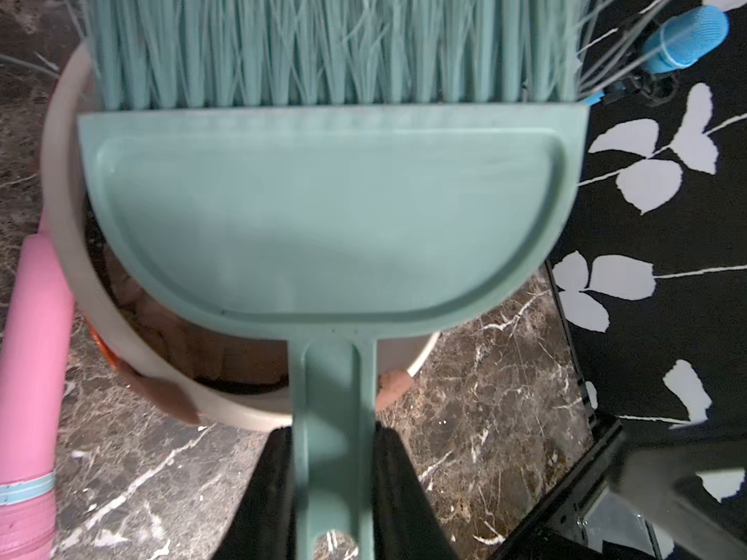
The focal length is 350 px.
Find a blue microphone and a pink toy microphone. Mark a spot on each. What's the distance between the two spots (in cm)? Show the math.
Blue microphone: at (694, 31), depth ≈ 34.1 cm
Pink toy microphone: at (5, 527), depth ≈ 18.1 cm
Difference across the image ≈ 62.0 cm
Depth difference = 34.1 − 18.1 = 16.0 cm
Total distance = √(difference across the image² + depth difference²) = √(62.0² + 16.0²) = 64.0 cm
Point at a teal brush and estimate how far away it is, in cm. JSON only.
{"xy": [355, 222], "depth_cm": 8.4}
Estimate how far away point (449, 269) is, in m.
0.086
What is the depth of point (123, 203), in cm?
8.3
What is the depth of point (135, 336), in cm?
11.7
